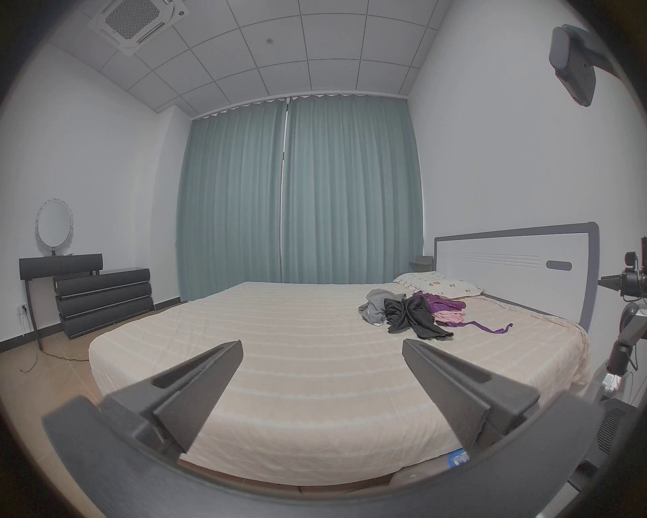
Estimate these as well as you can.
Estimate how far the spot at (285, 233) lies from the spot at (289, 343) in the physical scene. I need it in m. 1.546 m
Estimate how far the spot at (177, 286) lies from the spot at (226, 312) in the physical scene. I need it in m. 2.081 m
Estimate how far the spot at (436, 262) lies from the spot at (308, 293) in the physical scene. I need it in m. 1.307 m
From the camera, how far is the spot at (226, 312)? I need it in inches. 32.5 in
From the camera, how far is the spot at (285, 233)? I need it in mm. 1966 mm
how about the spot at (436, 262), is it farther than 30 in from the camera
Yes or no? yes
